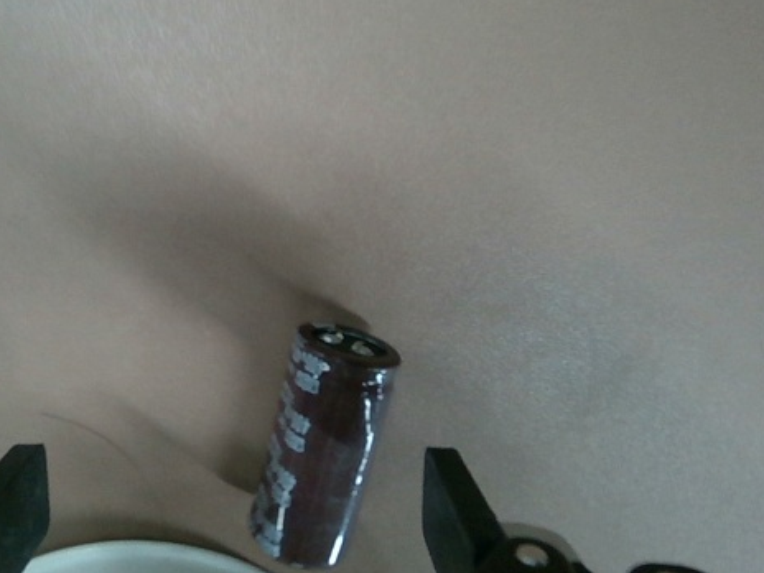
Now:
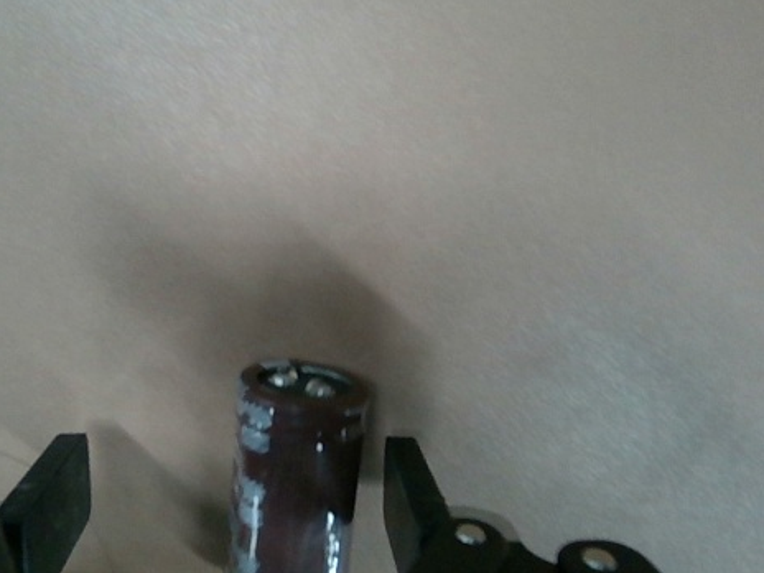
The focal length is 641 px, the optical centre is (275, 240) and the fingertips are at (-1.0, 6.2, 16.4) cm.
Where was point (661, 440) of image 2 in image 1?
[598, 364]
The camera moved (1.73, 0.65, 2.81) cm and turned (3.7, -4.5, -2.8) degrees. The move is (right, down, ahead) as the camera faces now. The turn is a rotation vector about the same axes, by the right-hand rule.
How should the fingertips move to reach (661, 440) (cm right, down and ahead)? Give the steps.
Match in image 1: (598, 364)
Lens distortion: small
Corrected for the turn = (598, 364) rotated by (-3.7, 4.5, 2.8) degrees = (662, 432)
Shift in y = 432 - 440 = -8 px, too small to triangulate
Depth ≈ 15.3 cm
Right of the camera = (x - centre x) · depth / focal length = (661 - 275) · 15.3 / 641 = 9.2 cm
Down from the camera = (y - centre y) · depth / focal length = (440 - 240) · 15.3 / 641 = 4.8 cm
Offset = (right, down, depth) - fingertips = (9.2, 4.8, 15.3) - (-1.0, 6.2, 16.4) = (10.2, -1.4, -1.1) cm
Is that point where the fingertips would close? no
